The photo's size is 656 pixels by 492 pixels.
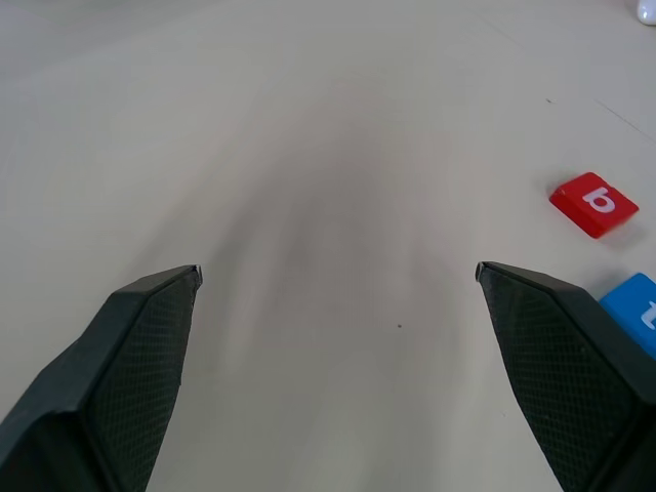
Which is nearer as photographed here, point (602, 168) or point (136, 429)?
point (136, 429)

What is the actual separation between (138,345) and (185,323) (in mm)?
25

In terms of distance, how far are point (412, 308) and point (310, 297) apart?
4.0 cm

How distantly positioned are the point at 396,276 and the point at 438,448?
2.58 inches

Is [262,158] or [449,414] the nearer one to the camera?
[449,414]

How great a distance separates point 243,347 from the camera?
0.459 feet

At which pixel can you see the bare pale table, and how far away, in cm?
[308, 155], 20.7 cm

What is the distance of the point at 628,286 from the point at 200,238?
0.177m

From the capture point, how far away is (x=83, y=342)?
6.3cm

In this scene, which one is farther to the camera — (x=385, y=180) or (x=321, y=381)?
(x=385, y=180)

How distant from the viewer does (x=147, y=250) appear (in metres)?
0.162

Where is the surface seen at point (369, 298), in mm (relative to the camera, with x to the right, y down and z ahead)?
(18, 21, 158)

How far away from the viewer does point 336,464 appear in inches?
4.70

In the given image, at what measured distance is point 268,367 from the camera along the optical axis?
136 mm

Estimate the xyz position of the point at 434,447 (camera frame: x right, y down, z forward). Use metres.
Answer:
(0.034, 0.062, 0.123)

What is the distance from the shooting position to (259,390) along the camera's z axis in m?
0.130

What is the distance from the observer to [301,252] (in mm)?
169

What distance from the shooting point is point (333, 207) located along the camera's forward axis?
0.186 meters

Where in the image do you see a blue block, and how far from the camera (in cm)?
(633, 306), 15.7 cm
